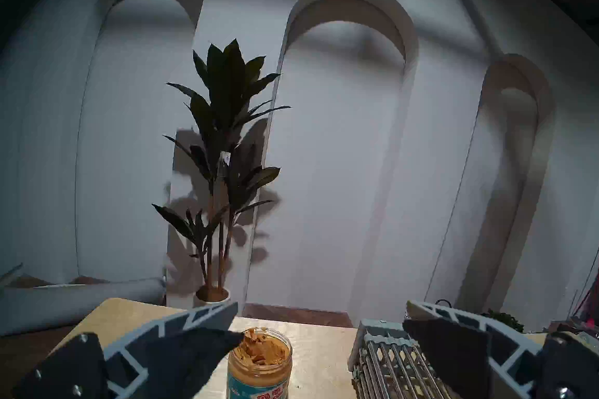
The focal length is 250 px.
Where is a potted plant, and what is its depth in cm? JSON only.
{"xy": [232, 80], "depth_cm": 103.1}
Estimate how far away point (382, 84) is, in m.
1.58
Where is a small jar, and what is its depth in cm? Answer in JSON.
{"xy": [257, 388], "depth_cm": 25.7}
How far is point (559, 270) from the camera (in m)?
2.00
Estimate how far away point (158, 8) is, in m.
1.23
